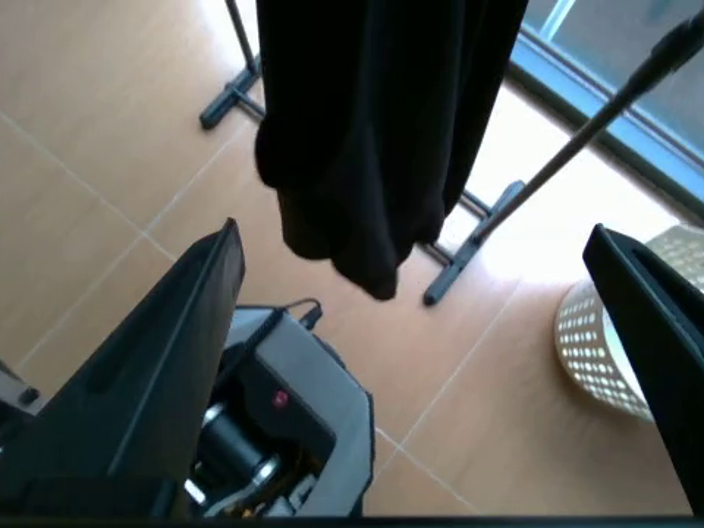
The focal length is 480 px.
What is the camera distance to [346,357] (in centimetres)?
116.9

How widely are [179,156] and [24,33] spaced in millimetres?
546

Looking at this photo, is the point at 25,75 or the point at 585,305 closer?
the point at 585,305

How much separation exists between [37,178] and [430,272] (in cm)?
101.5

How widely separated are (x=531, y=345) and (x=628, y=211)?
0.442 m

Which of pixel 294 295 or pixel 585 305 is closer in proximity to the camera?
pixel 585 305

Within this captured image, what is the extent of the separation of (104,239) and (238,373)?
0.550 m

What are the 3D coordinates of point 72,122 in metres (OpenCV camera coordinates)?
(-0.718, -0.365, 1.258)

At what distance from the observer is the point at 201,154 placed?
49.23 inches

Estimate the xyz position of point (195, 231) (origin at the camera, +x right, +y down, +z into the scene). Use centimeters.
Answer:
(-39.0, -8.3, 122.0)

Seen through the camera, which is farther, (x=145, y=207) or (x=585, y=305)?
(x=145, y=207)

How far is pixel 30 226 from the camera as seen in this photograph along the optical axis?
3.947 feet

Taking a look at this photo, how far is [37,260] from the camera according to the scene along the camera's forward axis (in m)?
1.187

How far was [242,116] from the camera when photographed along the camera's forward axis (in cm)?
127.0

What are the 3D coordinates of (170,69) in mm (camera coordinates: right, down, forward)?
(-481, -519, 1291)

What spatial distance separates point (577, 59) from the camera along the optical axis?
1.174m

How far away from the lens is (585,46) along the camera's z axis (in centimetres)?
112.2

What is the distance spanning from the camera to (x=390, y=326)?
1.182m

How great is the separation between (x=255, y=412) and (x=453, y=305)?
0.545 m

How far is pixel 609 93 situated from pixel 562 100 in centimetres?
11.9

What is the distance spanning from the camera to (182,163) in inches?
49.03
